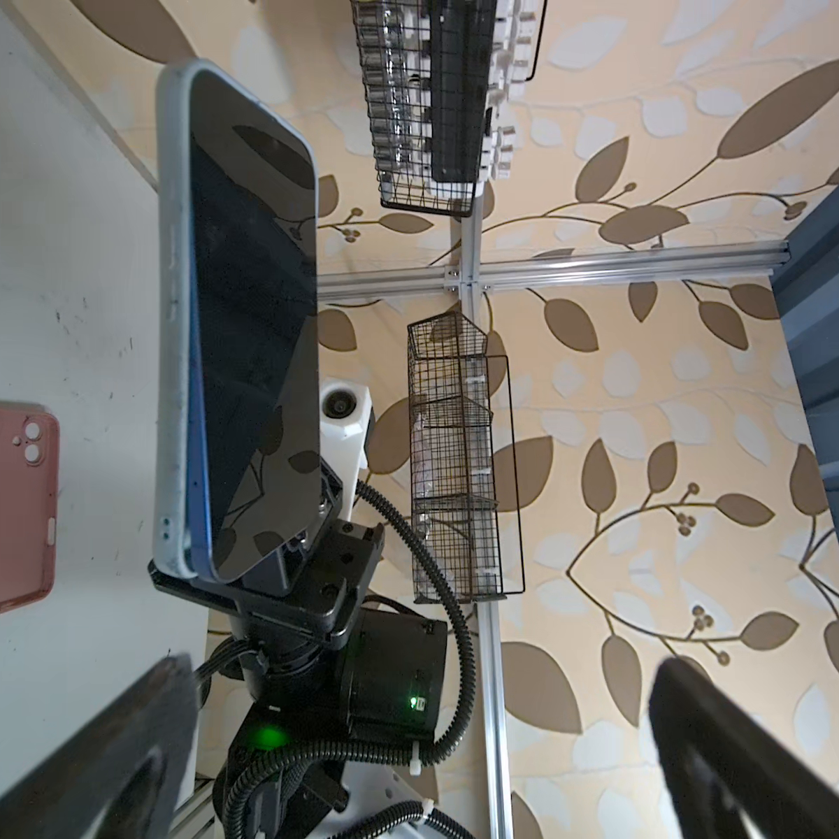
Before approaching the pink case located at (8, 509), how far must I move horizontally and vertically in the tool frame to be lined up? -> left by 33.8 cm, down by 14.6 cm
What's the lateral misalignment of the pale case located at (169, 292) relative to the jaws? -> left by 7.1 cm
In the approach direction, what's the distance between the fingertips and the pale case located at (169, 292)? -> 7.0 cm
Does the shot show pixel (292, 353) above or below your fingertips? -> above
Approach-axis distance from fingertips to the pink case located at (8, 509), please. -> 24.7 cm
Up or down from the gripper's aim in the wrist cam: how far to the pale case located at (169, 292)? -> up by 5.8 cm
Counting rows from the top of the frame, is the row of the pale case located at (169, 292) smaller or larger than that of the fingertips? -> smaller
